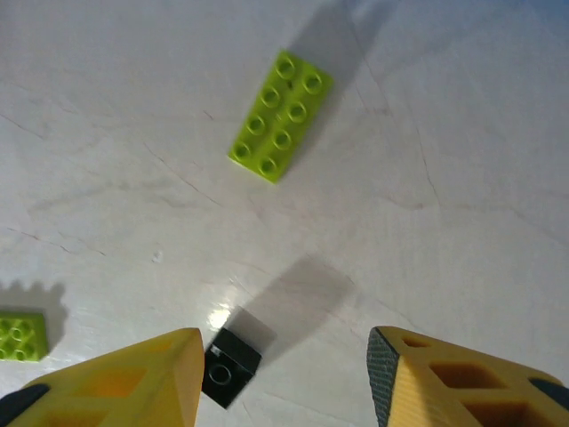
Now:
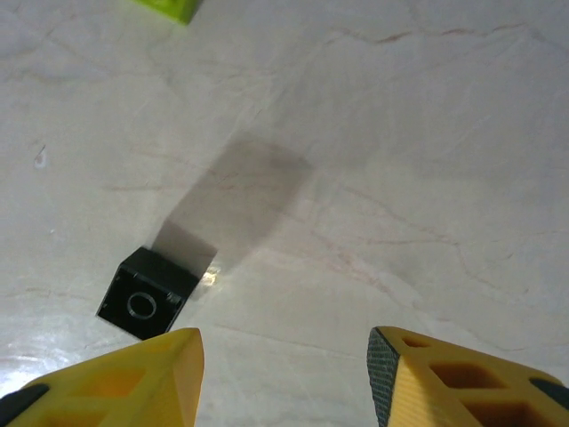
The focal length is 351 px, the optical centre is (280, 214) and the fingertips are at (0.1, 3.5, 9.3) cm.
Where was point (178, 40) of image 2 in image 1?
[270, 191]
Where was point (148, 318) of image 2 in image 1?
[224, 384]
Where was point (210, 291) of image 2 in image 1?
[268, 367]
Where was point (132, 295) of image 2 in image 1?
[214, 366]
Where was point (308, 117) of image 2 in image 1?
[355, 250]
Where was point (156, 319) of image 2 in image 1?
[230, 386]
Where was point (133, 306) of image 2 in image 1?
[215, 374]
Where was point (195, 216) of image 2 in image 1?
[264, 309]
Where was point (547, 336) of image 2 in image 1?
out of view
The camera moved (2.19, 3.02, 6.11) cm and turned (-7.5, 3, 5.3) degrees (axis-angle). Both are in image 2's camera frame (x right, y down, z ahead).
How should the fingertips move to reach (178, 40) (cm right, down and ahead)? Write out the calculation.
Same point in image 1: (270, 191)
Lens distortion: small
With the camera's turn undone = (270, 191) rotated by (7.5, -3, -5.3) degrees = (247, 146)
Disparity in y = 146 - 40 = 106 px
Pixels from centre = 146 - 214 = -68 px
Depth = (focal length × move down - pixels from centre × move ahead) / disparity = (351 × 3.02 - (-68) × 6.11) / 106 = (1060.02 - (-415.48)) / 106 = 1475.5 / 106 = 13.9 cm
Right of the camera = (x - centre x) × depth / focal length = (178 - 280) × 13.9 / 351 = -4.0 cm
Down from the camera = (y - centre y) × depth / focal length = (40 - 214) × 13.9 / 351 = -6.9 cm
Offset = (right, down, depth) - fingertips = (-4.0, -6.9, 13.9) - (0.1, 3.5, 9.3) = (-4.1, -10.4, 4.6) cm
Between the fingers? no
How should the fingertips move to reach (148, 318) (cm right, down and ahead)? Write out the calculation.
Same point in image 1: (224, 384)
Lens distortion: small
With the camera's turn undone = (224, 384) rotated by (7.5, -3, -5.3) degrees = (222, 337)
Disparity in x = 222 - 148 = 74 px
Pixels from centre = 222 - 280 = -58 px
Depth = (focal length × move right - pixels from centre × move ahead) / disparity = (351 × 2.19 - (-58) × 6.11) / 74 = (768.69 - (-354.38)) / 74 = 1123.07 / 74 = 15.2 cm
Right of the camera = (x - centre x) × depth / focal length = (148 - 280) × 15.2 / 351 = -5.7 cm
Down from the camera = (y - centre y) × depth / focal length = (318 - 214) × 15.2 / 351 = 4.5 cm
Offset = (right, down, depth) - fingertips = (-5.7, 4.5, 15.2) - (0.1, 3.5, 9.3) = (-5.8, 1.0, 5.9) cm
Between the fingers? no
